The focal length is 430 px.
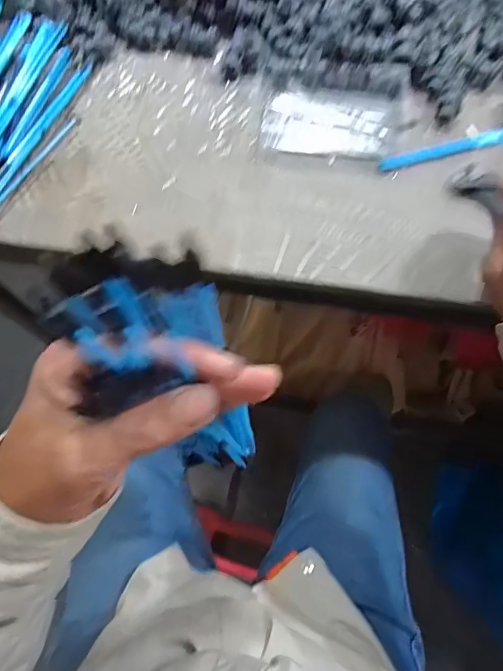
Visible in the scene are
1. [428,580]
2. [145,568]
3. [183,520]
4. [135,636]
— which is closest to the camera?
[135,636]

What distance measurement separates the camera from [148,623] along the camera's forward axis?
37.0 cm

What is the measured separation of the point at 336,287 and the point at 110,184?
0.235m

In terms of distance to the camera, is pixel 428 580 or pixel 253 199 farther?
pixel 428 580

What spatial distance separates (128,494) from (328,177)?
1.310 ft

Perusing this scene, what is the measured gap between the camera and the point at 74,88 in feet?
1.477

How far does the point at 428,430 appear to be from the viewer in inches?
39.28

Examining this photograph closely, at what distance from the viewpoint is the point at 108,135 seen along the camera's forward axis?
1.411 ft

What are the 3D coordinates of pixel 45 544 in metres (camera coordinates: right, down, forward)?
(-0.089, 0.090, 0.185)

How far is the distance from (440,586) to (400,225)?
2.845 ft

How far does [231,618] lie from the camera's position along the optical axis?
1.147 ft

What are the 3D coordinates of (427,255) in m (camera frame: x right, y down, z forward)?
(0.153, -0.070, 0.374)

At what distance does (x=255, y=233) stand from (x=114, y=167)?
15.6cm

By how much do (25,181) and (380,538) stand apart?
20.40 inches

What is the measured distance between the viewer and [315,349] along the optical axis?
93.7cm

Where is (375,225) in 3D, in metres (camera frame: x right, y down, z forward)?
(0.112, -0.099, 0.386)

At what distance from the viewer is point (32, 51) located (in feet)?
1.371

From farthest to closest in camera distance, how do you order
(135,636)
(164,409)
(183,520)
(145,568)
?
(183,520) → (145,568) → (135,636) → (164,409)

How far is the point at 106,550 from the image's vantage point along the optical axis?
462 mm

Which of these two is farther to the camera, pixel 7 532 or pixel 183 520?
pixel 183 520

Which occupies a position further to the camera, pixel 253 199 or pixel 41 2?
pixel 41 2

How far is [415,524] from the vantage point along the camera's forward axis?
99.2cm

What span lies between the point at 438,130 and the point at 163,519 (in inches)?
19.82
